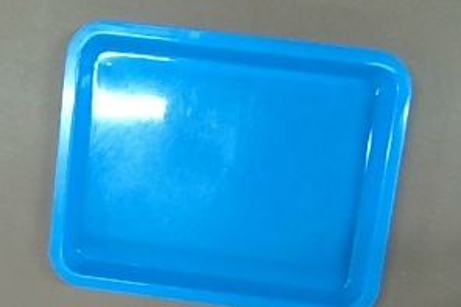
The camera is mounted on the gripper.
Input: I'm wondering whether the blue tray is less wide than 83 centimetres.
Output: Yes.
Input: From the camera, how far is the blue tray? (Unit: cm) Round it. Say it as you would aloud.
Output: Sixty-two centimetres.
